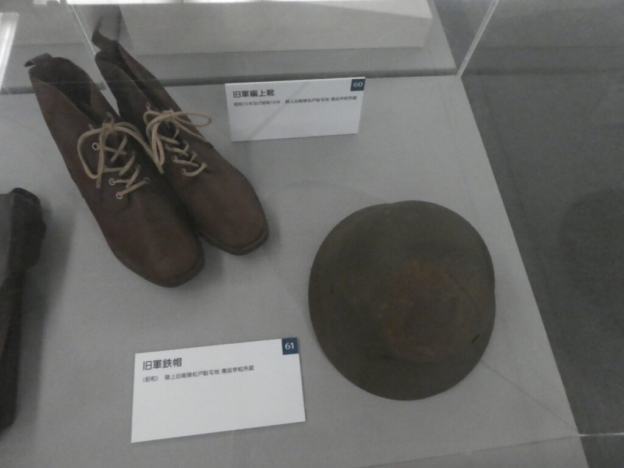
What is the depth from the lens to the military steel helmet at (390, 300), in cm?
53.2
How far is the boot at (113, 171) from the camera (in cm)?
55.8
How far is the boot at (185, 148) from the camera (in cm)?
57.8
